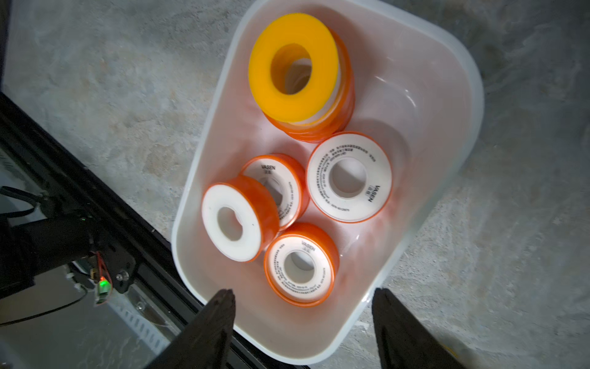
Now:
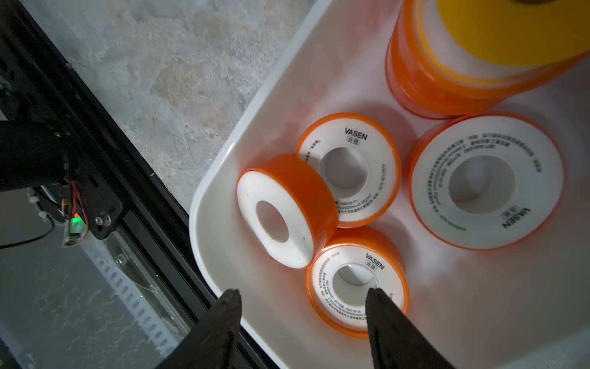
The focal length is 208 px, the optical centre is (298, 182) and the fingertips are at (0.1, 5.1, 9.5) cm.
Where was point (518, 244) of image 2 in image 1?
[381, 211]
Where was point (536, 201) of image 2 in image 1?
[380, 180]
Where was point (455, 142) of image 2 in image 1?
[324, 156]
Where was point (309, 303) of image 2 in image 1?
[270, 288]
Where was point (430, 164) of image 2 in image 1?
[314, 173]
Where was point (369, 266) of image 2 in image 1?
[305, 250]
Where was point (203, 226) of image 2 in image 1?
[182, 247]
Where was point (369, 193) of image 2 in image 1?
[287, 203]
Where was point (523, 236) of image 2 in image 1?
[382, 204]
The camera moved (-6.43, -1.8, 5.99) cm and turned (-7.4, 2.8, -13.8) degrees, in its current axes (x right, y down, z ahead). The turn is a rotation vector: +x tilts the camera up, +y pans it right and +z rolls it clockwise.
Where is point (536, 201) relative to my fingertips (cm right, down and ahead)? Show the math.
Same point in image 1: (380, 180)
Lens distortion: small
Corrected for the turn = (380, 180) rotated by (7.4, -2.8, 13.8) degrees = (370, 172)
Disparity in x = 370 − 536 = -166 px
Pixels from centre = 370 − 298 = 72 px
Depth = (focal length × move right − pixels from centre × move ahead) ÷ disparity = (208 × (-6.43) − 72 × 5.99) ÷ (-166) = (-1337.44 − 431.28) ÷ (-166) = -1768.72 ÷ (-166) = 10.7 cm
Right of the camera = (x − centre x) × depth ÷ focal length = (536 − 298) × 10.7 ÷ 208 = 12.2 cm
Down from the camera = (y − centre y) × depth ÷ focal length = (201 − 182) × 10.7 ÷ 208 = 1.0 cm
From the fingertips = (right, down, depth) − fingertips = (12.2, 1.0, 10.7) − (0.1, 5.1, 9.5) = (12.1, -4.1, 1.2) cm
Between the fingers? no
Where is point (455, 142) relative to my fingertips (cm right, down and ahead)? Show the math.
Same point in image 1: (324, 156)
Lens distortion: small
Corrected for the turn = (324, 156) rotated by (7.4, -2.8, 13.8) degrees = (323, 135)
Disparity in x = 323 − 455 = -132 px
Pixels from centre = 323 − 298 = 25 px
Depth = (focal length × move right − pixels from centre × move ahead) ÷ disparity = (208 × (-6.43) − 25 × 5.99) ÷ (-132) = (-1337.44 − 149.75) ÷ (-132) = -1487.19 ÷ (-132) = 11.3 cm
Right of the camera ≈ 8.5 cm
Down from the camera ≈ -2.0 cm
From the fingertips = (right, down, depth) − fingertips = (8.5, -2.0, 11.3) − (0.1, 5.1, 9.5) = (8.4, -7.1, 1.8) cm
Between the fingers? no
